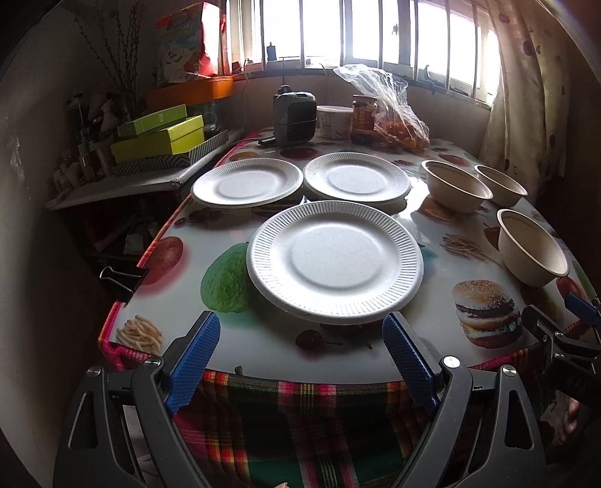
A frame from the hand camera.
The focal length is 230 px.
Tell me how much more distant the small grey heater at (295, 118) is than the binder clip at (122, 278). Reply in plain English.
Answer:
From the viewpoint, the small grey heater at (295, 118) is farther than the binder clip at (122, 278) by approximately 0.255m.
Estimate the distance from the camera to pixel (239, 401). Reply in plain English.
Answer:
Seen from the camera, pixel (239, 401) lies at a depth of 0.138m.
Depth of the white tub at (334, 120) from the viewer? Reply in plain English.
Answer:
The image puts the white tub at (334, 120) at a depth of 0.539m.
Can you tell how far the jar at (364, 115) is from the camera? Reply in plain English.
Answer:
The distance between the lens and the jar at (364, 115) is 0.491m.
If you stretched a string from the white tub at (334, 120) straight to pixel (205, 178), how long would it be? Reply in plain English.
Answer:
The Euclidean distance from the white tub at (334, 120) to pixel (205, 178) measures 0.386m.
